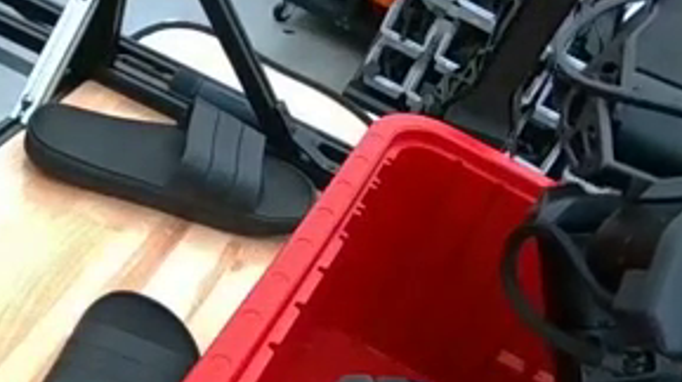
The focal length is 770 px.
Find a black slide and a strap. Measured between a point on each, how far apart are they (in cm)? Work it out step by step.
Black slide: at (128, 357), depth ≈ 49.2 cm
Strap: at (223, 168), depth ≈ 65.8 cm
Difference across the image ≈ 15.2 cm
Depth difference = 65.8 − 49.2 = 16.6 cm
Distance = √(difference across the image² + depth difference²) = √(15.2² + 16.6²) = 22.5 cm
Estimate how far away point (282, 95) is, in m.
0.852
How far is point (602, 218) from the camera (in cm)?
36.6
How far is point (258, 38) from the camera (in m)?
2.658
